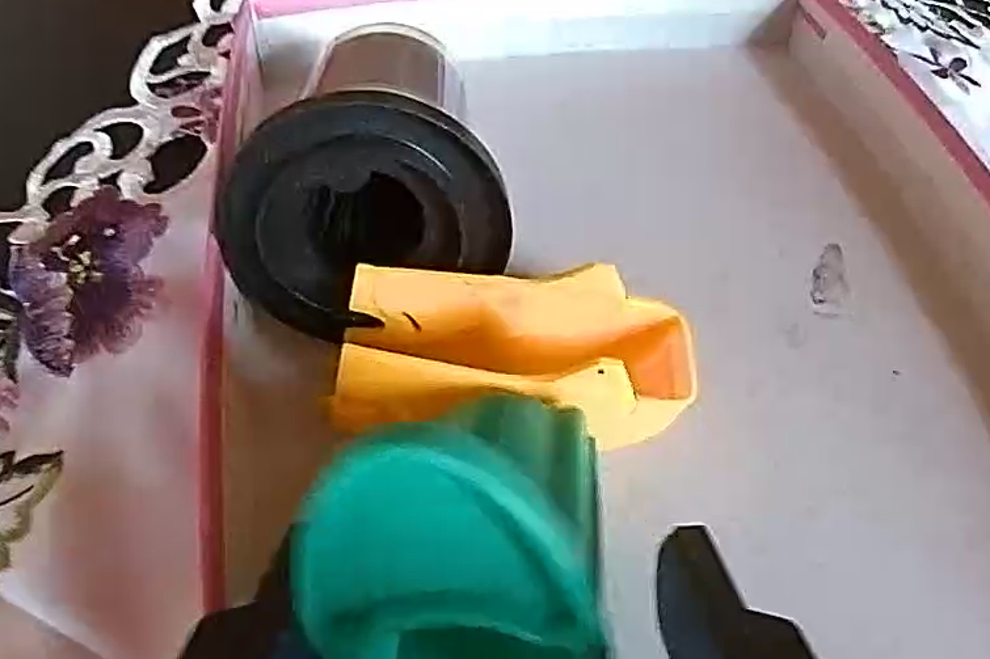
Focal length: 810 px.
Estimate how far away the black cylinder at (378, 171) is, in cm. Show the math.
Physical size ≈ 5.5 cm
Endpoints: (216, 239), (471, 133)
Size in the image = √((471 − 216)² + (239 − 133)²) = 276 px
Depth = focal length × physical size ÷ size in the image = 810 × 5.5 ÷ 276 = 16.1 cm
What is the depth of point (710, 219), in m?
0.206
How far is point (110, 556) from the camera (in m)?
0.144
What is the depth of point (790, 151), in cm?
22.6
